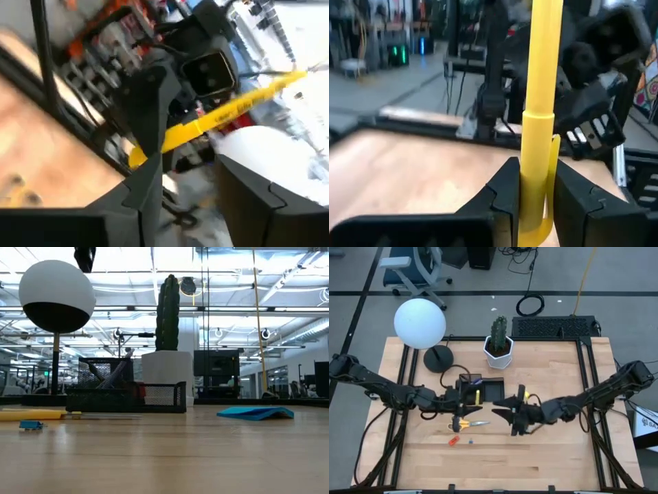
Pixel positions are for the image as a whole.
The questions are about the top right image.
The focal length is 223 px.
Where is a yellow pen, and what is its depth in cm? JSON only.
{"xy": [536, 103], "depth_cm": 7.9}
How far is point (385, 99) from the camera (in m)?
3.155
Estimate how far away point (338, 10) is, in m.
3.847
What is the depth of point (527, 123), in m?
0.081
